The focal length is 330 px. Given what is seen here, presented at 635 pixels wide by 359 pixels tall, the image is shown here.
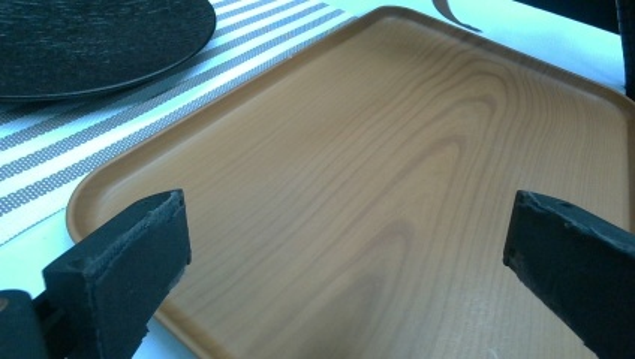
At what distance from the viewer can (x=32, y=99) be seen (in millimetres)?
183

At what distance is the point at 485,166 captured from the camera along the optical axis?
221 mm

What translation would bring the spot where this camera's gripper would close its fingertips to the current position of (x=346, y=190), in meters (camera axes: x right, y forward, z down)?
(0.007, 0.078, 0.000)

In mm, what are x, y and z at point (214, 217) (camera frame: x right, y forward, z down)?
(-52, 167, 20)

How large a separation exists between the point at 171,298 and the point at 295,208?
73mm

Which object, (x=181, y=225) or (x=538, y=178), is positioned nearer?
(x=181, y=225)

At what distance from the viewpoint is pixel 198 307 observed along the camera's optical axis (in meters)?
0.14

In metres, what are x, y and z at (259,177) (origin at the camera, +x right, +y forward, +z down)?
(-0.033, 0.188, -0.001)

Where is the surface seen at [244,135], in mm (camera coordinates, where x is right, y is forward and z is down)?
(-46, 209, -28)

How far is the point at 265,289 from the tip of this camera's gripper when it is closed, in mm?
64

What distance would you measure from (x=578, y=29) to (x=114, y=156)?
1.830 ft

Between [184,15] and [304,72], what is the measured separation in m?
0.12

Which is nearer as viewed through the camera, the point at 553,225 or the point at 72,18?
the point at 553,225

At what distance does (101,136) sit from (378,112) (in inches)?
7.31

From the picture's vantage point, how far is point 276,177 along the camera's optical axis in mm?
190

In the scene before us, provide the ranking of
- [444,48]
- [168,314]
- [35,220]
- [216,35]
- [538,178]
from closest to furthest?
1. [168,314]
2. [35,220]
3. [538,178]
4. [216,35]
5. [444,48]

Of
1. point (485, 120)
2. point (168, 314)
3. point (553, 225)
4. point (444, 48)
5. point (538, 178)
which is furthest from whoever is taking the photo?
point (444, 48)

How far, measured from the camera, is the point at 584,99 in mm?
303

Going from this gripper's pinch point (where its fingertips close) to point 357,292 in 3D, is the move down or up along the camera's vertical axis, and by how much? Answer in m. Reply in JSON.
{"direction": "down", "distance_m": 0.046}

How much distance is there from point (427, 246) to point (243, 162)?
11.5cm

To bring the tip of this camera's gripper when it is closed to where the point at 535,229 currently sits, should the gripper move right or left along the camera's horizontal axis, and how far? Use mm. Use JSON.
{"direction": "right", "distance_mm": 42}

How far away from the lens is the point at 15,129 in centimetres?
19.1

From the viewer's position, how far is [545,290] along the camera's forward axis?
77mm

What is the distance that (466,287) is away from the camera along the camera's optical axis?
0.523 feet

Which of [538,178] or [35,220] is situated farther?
[538,178]

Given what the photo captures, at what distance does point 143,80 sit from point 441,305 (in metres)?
0.21

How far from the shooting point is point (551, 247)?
0.07m
